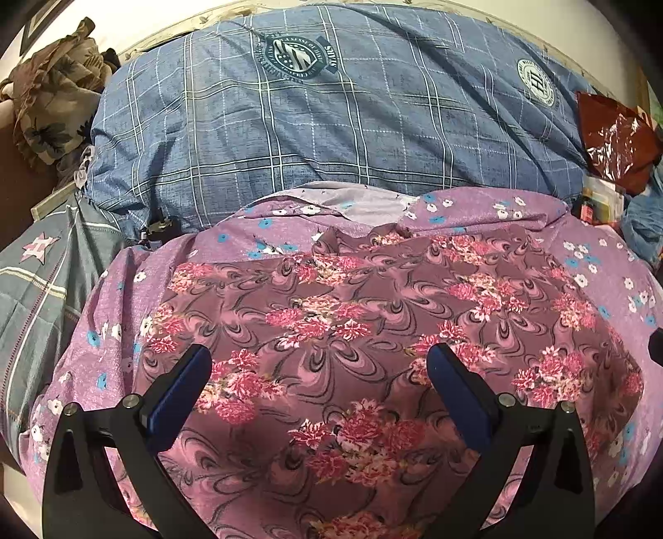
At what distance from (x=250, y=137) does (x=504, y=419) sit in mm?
433

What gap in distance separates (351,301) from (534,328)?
0.163 metres

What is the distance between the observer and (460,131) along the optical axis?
1.121ft

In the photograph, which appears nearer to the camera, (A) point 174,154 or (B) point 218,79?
(B) point 218,79

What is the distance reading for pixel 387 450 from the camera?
111 millimetres

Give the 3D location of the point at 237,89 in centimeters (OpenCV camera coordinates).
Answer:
(-13.6, -30.5, 33.3)

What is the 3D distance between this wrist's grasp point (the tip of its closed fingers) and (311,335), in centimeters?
5.0

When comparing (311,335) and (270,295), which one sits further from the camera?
(270,295)

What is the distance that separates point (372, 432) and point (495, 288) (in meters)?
0.168

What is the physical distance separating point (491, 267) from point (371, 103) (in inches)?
11.98

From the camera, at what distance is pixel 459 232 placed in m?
0.284

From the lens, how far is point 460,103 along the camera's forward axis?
0.324 m

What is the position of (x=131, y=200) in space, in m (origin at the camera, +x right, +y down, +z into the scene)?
(-0.354, -0.135, 0.375)

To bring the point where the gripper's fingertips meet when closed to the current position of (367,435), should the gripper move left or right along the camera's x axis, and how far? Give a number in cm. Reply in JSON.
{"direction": "right", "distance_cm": 2.8}

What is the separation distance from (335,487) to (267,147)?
1.367ft

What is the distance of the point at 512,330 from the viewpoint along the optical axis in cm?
15.7

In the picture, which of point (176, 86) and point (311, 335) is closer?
point (311, 335)

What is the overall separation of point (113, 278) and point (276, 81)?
389 mm

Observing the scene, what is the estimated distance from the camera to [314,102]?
1.122 ft

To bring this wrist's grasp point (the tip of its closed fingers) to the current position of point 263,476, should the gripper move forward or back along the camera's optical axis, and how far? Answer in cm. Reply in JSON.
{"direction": "back", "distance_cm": 2.6}

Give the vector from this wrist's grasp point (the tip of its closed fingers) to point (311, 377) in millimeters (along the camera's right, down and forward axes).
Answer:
(-4, 33, 21)

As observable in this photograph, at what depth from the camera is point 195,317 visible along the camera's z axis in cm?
19.8

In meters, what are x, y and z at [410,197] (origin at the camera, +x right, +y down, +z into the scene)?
(0.140, -0.113, 0.361)

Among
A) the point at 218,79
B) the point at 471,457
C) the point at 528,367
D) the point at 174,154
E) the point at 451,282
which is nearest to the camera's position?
the point at 471,457

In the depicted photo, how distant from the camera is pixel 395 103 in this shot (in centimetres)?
33.6

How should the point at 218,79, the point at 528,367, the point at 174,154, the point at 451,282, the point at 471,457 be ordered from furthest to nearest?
the point at 174,154
the point at 218,79
the point at 451,282
the point at 528,367
the point at 471,457

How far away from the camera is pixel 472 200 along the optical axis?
0.323 meters
